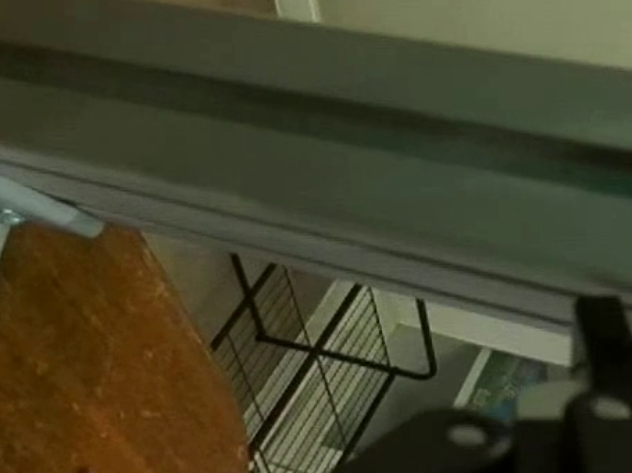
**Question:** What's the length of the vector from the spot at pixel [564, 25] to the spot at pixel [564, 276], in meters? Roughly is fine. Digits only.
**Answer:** 1.62

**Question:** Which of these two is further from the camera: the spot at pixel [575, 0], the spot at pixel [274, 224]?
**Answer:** spot at pixel [575, 0]

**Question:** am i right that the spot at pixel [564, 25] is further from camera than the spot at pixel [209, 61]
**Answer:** yes

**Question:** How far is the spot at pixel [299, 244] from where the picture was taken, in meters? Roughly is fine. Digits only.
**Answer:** 0.22

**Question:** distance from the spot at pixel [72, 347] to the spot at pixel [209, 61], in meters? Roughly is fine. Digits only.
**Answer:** 0.27

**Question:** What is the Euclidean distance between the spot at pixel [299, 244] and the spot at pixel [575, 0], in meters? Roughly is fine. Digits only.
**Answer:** 1.56

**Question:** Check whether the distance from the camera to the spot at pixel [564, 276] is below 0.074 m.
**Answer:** no

